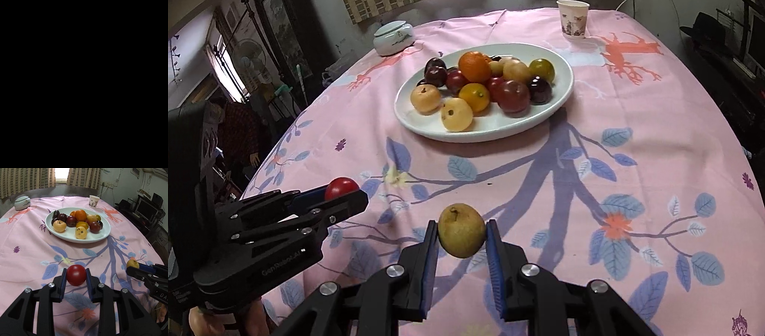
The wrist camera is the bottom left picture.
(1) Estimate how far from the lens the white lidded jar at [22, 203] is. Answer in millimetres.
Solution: 387 mm
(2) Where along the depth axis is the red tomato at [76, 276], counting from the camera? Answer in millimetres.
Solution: 101 mm
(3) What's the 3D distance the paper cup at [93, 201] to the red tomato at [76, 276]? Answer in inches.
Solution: 20.3 in
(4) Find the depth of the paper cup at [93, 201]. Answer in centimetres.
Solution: 45.0 cm
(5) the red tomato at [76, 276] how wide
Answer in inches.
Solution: 1.1 in
